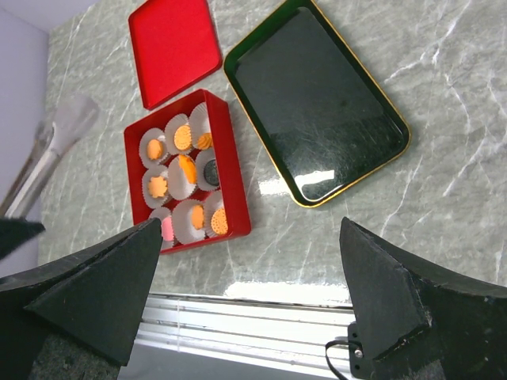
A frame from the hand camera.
1. How long is a straight line from the fingertips to the red box at column 227, row 164? Report lengths in inches. Answer in a sentence.
The distance from the fingertips to the red box at column 227, row 164 is 14.2 in.
